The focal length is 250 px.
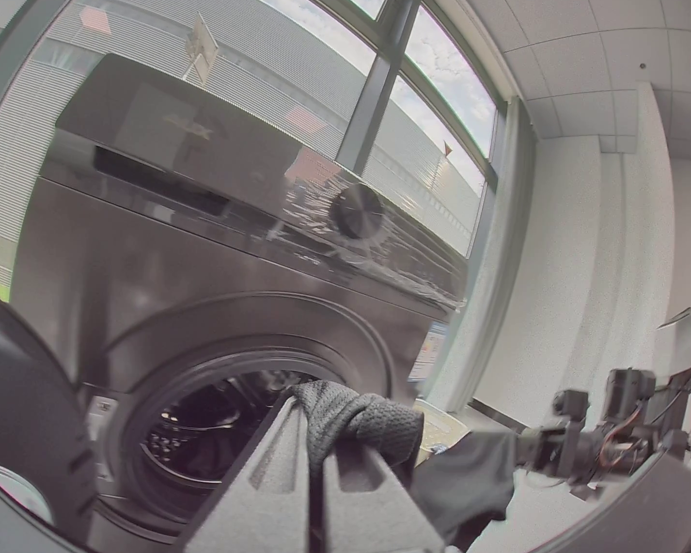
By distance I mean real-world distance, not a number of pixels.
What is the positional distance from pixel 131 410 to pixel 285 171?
280 mm

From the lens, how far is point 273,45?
31.65 inches

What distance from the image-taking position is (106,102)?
4.35 inches

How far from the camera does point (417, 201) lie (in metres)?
1.489

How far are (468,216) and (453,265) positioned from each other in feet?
5.935

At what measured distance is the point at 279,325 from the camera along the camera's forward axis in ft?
0.833

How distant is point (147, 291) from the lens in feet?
0.547

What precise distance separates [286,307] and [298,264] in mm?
47

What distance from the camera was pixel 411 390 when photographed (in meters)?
0.426

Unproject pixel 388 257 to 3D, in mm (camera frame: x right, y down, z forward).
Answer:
(53, -23, 306)

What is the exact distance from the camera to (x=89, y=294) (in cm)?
13.8

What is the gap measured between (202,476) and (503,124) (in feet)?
9.557

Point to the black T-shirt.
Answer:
[352,419]

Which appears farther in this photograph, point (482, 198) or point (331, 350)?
point (482, 198)

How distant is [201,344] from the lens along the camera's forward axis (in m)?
0.210

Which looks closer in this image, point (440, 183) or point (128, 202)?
point (128, 202)

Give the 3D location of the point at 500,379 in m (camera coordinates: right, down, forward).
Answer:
(1.451, 0.951, 2.078)

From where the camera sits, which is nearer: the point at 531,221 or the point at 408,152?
the point at 408,152
